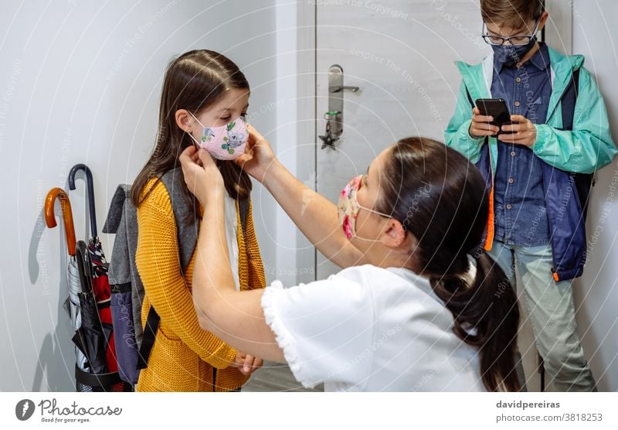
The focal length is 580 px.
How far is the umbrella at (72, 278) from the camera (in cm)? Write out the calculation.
Edge pixels: (54, 187), (82, 369)
Physical size ≈ 38.4 cm
Size in the image = √((82 − 54)² + (369 − 187)²) = 184 px
Depth = focal length × physical size ÷ size in the image = 580 × 38.4 ÷ 184 = 121.0 cm
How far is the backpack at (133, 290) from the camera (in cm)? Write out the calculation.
Edge pixels: (118, 186), (137, 382)
Physical size ≈ 35.7 cm
Size in the image = √((137 − 118)² + (382 − 186)²) = 197 px
Depth = focal length × physical size ÷ size in the image = 580 × 35.7 ÷ 197 = 105.1 cm
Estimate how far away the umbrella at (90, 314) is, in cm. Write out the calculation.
Edge pixels: (82, 240), (97, 374)
Physical size ≈ 28.2 cm
Size in the image = √((97 − 82)² + (374 − 240)²) = 135 px
Depth = focal length × physical size ÷ size in the image = 580 × 28.2 ÷ 135 = 121.2 cm
